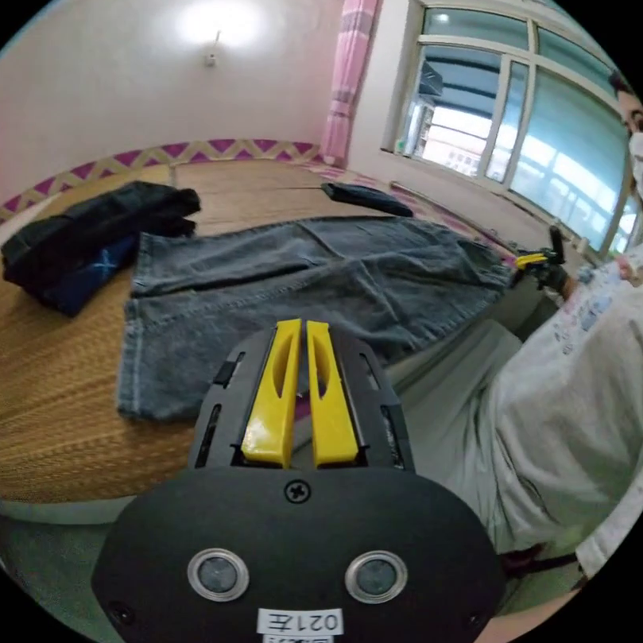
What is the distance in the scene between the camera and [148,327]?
22.3 centimetres

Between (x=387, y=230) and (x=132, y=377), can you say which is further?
(x=387, y=230)

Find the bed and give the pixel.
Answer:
[23,408]

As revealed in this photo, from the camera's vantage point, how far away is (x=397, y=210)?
0.868 m

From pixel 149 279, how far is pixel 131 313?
3.54 inches

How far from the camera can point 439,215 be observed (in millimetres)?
1175

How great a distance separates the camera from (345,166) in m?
1.926

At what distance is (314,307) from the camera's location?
33.6 cm

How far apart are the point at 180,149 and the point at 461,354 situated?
2341 mm

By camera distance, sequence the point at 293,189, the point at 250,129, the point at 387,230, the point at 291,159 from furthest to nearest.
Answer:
the point at 291,159, the point at 250,129, the point at 293,189, the point at 387,230

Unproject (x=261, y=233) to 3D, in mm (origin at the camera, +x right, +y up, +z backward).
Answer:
(-139, 208, -491)

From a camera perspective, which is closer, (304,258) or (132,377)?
(132,377)

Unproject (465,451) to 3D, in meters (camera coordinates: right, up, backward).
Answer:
(0.301, -0.266, -0.365)

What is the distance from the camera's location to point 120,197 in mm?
290

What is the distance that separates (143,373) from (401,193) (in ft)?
5.818

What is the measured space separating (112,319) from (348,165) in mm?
2340

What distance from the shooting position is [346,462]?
62mm

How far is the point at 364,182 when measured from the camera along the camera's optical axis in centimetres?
149.3
